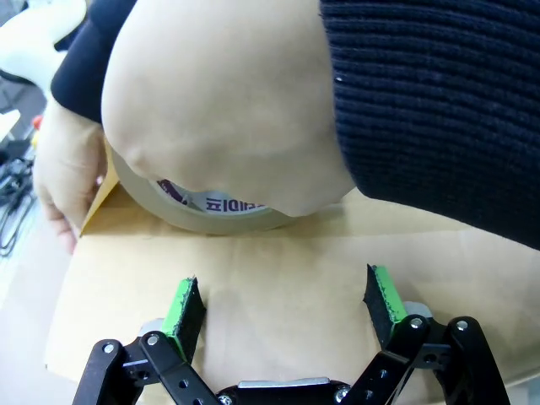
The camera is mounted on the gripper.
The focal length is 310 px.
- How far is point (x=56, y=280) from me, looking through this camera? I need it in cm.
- 29.9 centimetres
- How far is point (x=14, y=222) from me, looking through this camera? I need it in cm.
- 56.8 centimetres
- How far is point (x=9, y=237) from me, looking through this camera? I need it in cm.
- 54.4 centimetres
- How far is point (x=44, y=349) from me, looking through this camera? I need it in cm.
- 24.4 centimetres
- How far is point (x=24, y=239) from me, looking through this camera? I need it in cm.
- 52.3 centimetres
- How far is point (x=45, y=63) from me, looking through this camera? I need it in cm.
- 43.2 centimetres
